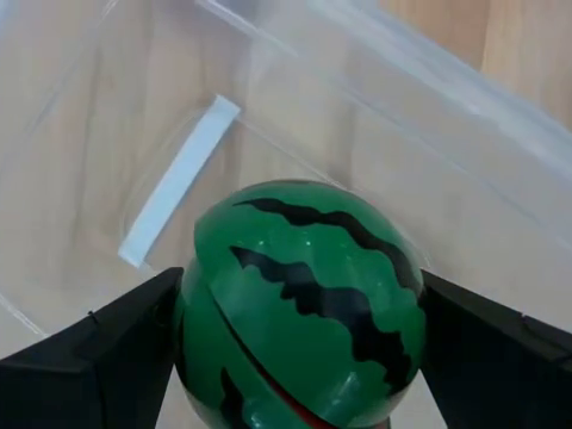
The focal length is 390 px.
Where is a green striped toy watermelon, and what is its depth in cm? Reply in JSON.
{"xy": [300, 317], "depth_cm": 6.9}
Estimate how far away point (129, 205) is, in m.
0.168
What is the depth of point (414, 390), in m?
0.155
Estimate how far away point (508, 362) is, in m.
0.064
